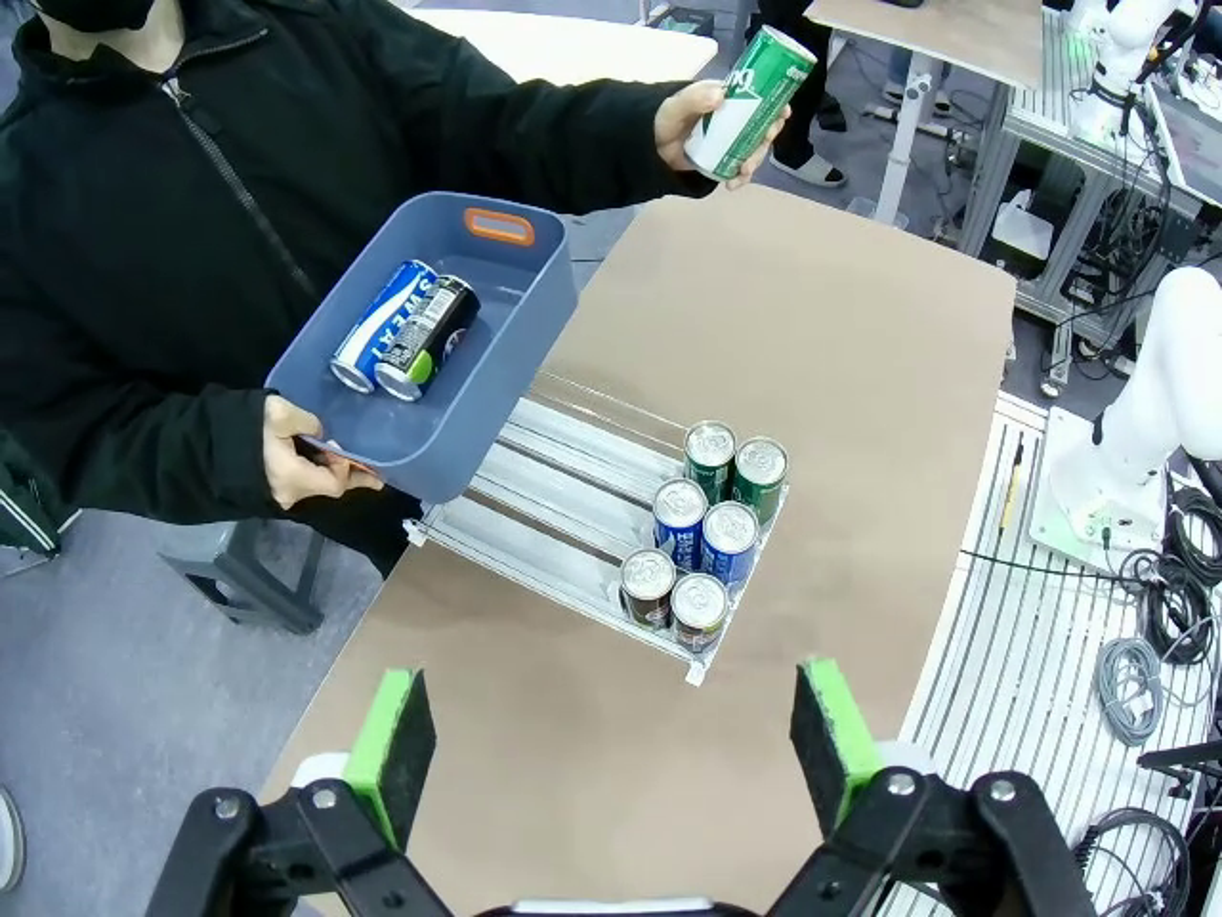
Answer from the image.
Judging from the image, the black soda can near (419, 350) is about 12.2 centimeters long.
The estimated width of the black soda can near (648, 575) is 4.6 centimeters.
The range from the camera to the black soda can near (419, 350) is 58.7 centimeters.
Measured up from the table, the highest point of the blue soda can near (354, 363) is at 27.9 centimeters.
